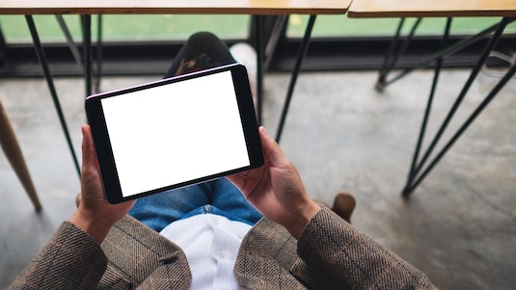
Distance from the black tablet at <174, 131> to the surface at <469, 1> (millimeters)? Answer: roughly 437 millimeters
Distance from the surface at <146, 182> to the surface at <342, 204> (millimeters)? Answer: roughly 260 millimeters
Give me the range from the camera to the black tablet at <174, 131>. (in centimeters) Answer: roughly 85.3 centimeters
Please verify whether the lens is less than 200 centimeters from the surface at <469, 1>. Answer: yes
